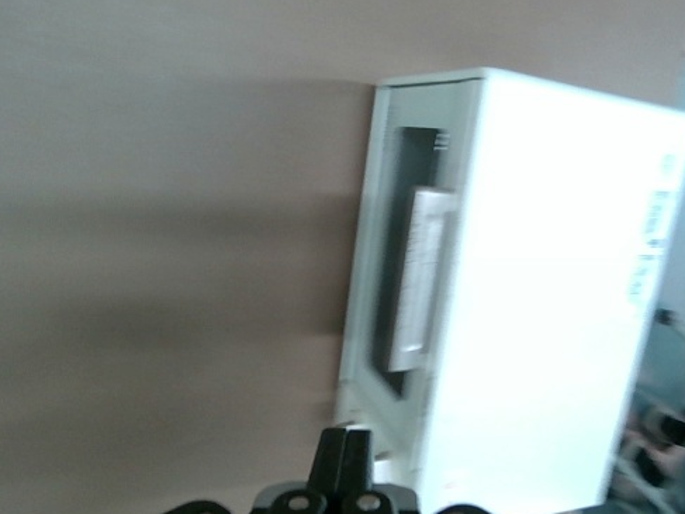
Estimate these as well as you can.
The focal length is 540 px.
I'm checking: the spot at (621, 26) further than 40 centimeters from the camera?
yes
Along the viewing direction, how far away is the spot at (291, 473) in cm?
59.4 centimeters
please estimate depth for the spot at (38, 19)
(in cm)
42.6 centimeters
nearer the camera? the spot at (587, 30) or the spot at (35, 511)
the spot at (35, 511)
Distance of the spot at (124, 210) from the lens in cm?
47.8 centimeters
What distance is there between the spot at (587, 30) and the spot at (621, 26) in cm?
5.3 centimeters
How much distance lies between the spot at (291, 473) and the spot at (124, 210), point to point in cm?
32.7 centimeters
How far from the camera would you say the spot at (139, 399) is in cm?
51.9 centimeters
